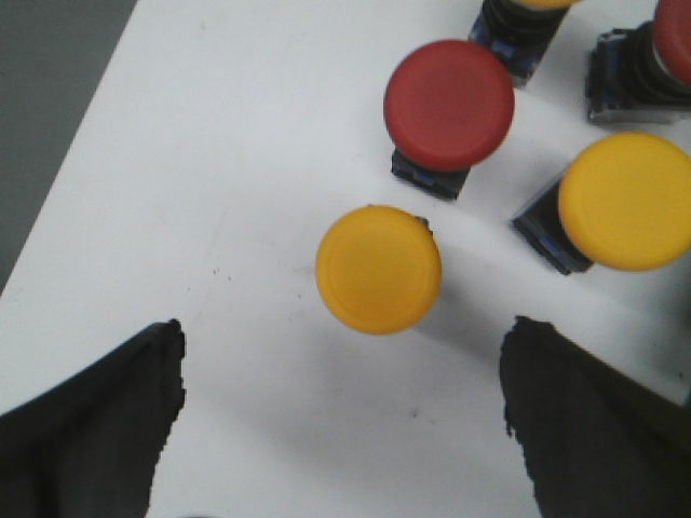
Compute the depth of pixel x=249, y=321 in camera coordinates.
Maybe 24.0 cm.

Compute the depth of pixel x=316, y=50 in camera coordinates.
Maybe 24.1 cm.

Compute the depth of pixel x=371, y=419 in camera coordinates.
Maybe 23.0 cm.

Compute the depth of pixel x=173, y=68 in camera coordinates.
Maybe 25.1 cm.

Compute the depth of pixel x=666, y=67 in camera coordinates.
Maybe 15.2 cm.

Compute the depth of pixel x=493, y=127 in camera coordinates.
Maybe 15.5 cm.

